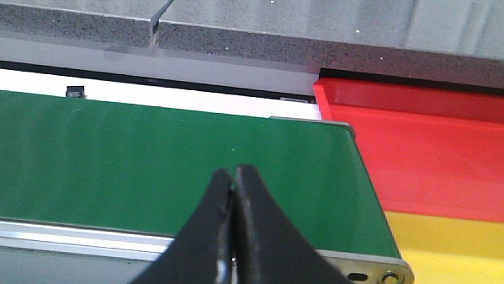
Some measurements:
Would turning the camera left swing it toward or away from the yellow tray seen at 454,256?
away from
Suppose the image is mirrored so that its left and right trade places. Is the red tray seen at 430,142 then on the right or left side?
left
